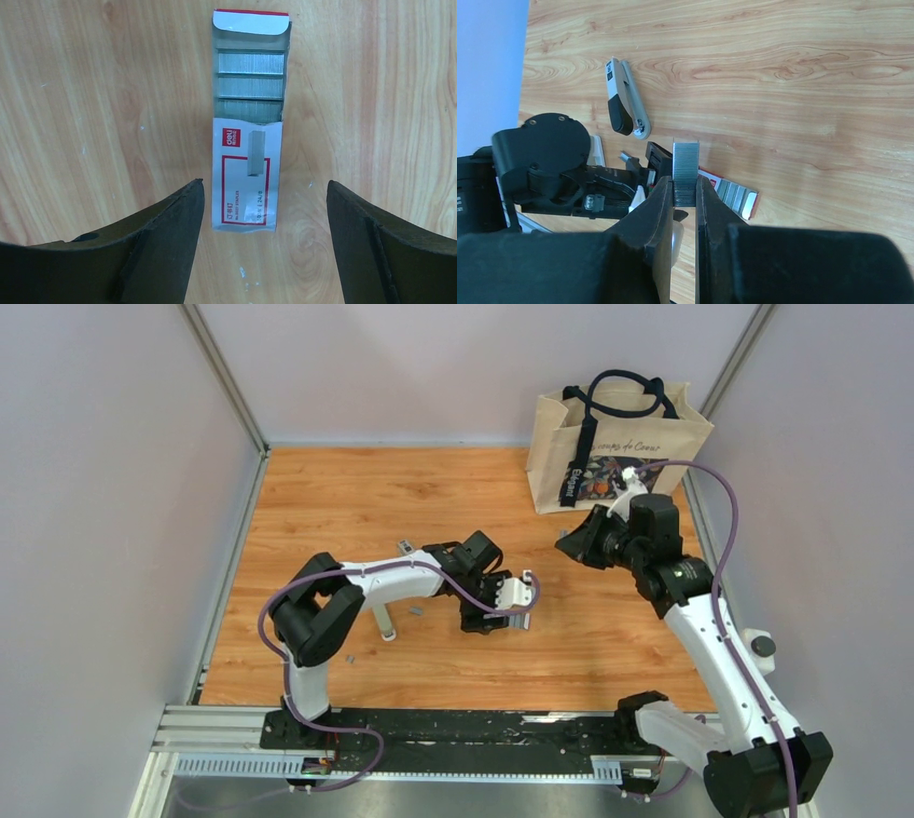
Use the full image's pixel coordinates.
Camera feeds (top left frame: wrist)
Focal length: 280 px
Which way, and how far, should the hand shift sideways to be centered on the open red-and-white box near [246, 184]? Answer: Roughly 0.01 m left.
